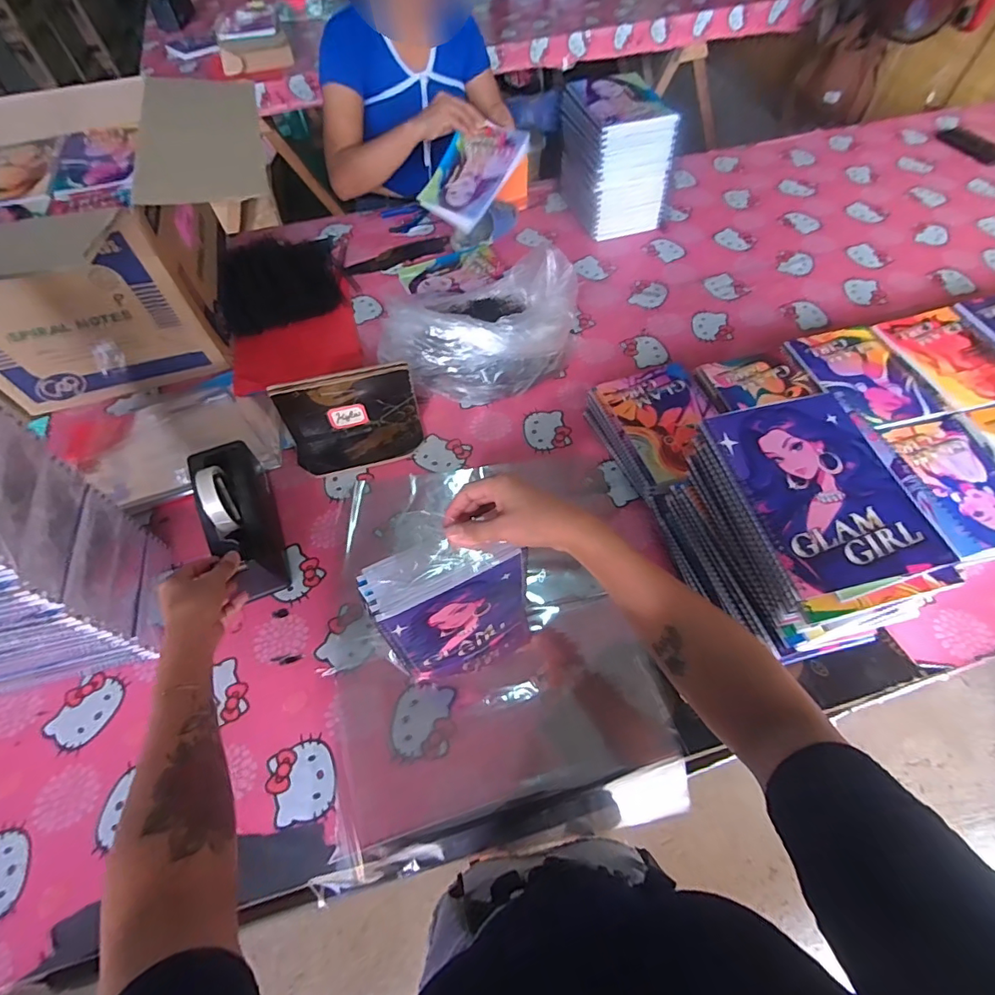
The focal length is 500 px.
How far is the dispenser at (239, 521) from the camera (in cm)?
66.3
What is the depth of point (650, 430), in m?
0.728
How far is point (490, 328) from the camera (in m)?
0.758
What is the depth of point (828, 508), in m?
0.459
